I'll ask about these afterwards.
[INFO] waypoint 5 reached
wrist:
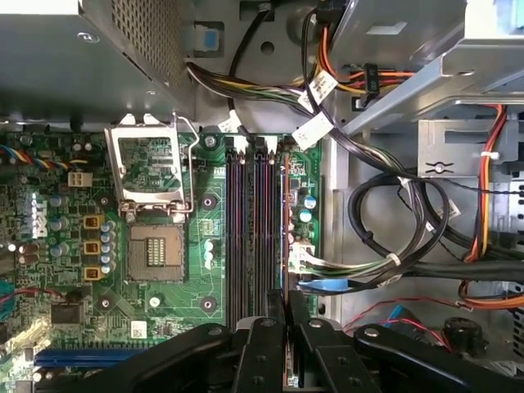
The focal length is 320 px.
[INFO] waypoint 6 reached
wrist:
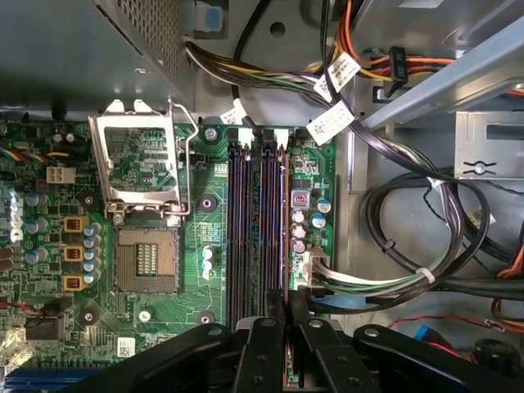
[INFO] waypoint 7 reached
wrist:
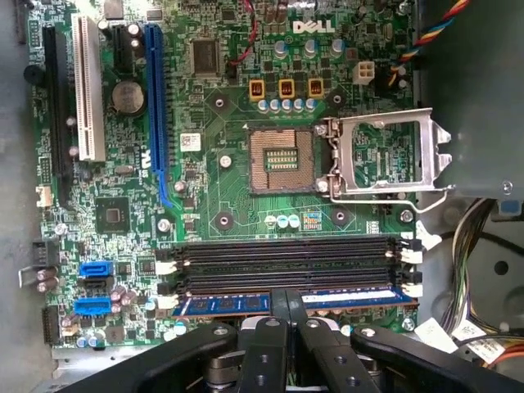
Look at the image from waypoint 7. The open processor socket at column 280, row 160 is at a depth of 8 inches.
